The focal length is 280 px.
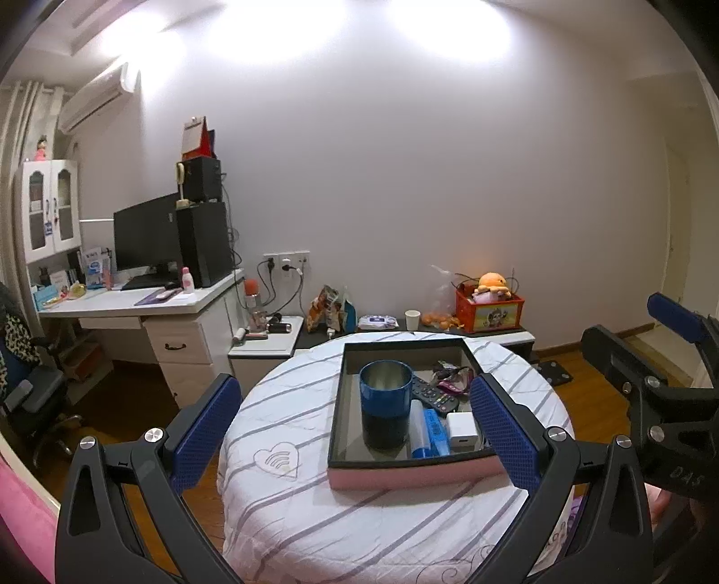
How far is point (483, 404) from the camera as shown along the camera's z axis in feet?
0.305

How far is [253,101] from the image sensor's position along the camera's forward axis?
44.16 inches

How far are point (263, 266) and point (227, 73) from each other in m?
1.160

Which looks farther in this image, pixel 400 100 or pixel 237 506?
pixel 400 100

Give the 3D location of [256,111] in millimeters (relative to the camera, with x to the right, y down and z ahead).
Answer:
(-495, -953, 1141)

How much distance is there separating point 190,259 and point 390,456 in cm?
110.4

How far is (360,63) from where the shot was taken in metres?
1.067

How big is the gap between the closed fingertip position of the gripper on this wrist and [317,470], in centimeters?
26.0

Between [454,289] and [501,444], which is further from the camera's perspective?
[454,289]

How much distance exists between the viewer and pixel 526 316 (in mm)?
1503

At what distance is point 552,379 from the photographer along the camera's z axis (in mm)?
1368

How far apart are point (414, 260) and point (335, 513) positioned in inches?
50.12

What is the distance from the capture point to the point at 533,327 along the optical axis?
1.527 m

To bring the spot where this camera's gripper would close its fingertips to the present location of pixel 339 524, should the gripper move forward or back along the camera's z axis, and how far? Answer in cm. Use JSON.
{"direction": "forward", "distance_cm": 9.4}

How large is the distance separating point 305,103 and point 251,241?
77.8cm

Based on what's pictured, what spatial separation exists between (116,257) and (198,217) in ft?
2.506

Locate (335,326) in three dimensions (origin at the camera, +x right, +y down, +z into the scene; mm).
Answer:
(-80, 153, 1368)

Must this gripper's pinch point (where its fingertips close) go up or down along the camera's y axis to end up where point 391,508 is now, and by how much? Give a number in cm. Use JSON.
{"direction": "down", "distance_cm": 20.6}

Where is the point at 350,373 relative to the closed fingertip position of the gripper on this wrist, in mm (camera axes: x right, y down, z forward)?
(-2, 113, 385)

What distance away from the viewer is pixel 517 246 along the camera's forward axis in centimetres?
136.7

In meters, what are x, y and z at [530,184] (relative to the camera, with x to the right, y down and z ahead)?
(1.019, -0.636, 1.257)

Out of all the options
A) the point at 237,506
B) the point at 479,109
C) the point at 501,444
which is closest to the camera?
the point at 501,444

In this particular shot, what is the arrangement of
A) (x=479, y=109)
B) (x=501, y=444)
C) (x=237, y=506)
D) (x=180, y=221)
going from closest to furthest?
(x=501, y=444)
(x=237, y=506)
(x=180, y=221)
(x=479, y=109)

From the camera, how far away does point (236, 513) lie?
245mm

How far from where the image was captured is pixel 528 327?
60.01 inches

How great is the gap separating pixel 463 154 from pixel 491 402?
1468mm

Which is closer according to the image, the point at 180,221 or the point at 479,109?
the point at 180,221
